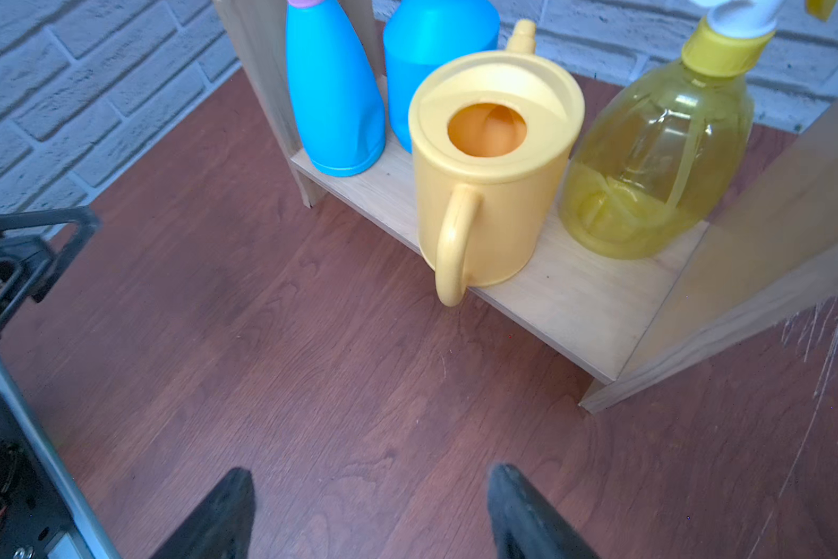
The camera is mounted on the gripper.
<question>Gripper-to-yellow spray bottle at (659,151) alignment offset, please.
[a] right by 16.0 centimetres, up by 6.0 centimetres [b] left by 16.0 centimetres, down by 6.0 centimetres [c] left by 16.0 centimetres, up by 6.0 centimetres [d] right by 16.0 centimetres, down by 6.0 centimetres</question>
<answer>a</answer>
<question>Would you need to slide right to line up with the slim light-blue bottle at (330,76)?
[a] No [b] Yes</question>
<answer>a</answer>
<question>Up or down from the gripper's aim in the wrist cam: how far to the shelf rack at (741,271)?
[a] down by 2.2 centimetres [b] up by 2.2 centimetres</question>
<answer>b</answer>
<question>Along the approach direction, how far is the slim light-blue bottle at (330,76) past the fingertips?
[a] 14.4 centimetres [b] 25.9 centimetres</question>
<answer>b</answer>
<question>What's the range from the camera to the yellow spray bottle at (659,151)?
[a] 20.2 centimetres [b] 12.7 centimetres [c] 32.2 centimetres [d] 51.4 centimetres</question>
<answer>a</answer>
<question>How far does the hand need to go straight ahead to be even with the shelf rack at (741,271)?
[a] 30.9 centimetres [b] 8.3 centimetres [c] 12.9 centimetres [d] 20.0 centimetres</question>
<answer>b</answer>
